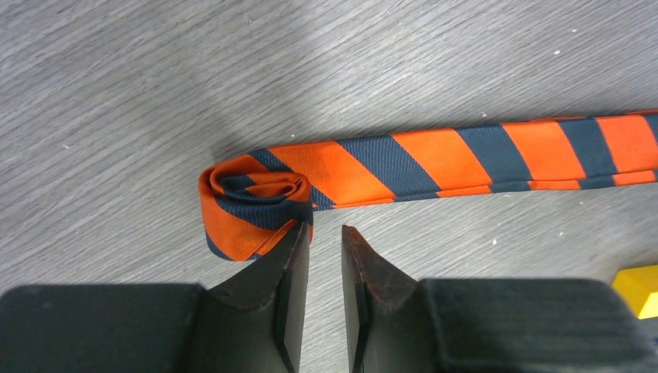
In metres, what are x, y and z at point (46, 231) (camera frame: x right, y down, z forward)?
(-0.133, 0.021, 0.156)

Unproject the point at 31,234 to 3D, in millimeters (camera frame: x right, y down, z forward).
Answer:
(-139, 22, 155)

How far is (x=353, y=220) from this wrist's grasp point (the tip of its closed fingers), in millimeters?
40

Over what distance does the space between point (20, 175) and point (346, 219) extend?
150mm

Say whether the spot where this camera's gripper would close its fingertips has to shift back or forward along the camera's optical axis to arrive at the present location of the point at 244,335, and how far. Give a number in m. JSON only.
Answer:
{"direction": "back", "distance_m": 0.106}

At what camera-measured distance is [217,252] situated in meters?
0.153

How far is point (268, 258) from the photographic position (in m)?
0.099

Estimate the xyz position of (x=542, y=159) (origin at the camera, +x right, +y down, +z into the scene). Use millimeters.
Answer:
(114, -15, 178)

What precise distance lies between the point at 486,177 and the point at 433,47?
0.073 meters

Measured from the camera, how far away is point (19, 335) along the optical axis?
0.031m

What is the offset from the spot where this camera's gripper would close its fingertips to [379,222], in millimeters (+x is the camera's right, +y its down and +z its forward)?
(31, 2, 40)

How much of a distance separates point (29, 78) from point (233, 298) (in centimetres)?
14.9

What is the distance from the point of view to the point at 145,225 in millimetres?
164

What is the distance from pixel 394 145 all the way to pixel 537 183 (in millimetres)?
96

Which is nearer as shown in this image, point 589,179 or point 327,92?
point 327,92

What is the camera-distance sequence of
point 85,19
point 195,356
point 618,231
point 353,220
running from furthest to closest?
point 618,231 > point 353,220 > point 85,19 > point 195,356

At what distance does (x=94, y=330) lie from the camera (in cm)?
3.1

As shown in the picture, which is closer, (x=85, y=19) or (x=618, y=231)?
(x=85, y=19)

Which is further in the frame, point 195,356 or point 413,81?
point 413,81

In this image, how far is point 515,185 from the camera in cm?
18.9

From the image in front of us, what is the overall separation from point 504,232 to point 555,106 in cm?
8.0

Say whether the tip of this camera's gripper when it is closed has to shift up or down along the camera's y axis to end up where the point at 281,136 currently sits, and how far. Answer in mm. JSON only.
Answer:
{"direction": "up", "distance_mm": 42}

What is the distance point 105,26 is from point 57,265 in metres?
0.118

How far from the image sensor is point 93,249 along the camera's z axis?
0.164m

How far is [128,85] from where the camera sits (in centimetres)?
13.6

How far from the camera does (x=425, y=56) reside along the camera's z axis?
0.506 ft

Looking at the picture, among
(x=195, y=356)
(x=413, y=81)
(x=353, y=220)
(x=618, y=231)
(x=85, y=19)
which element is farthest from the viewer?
(x=618, y=231)
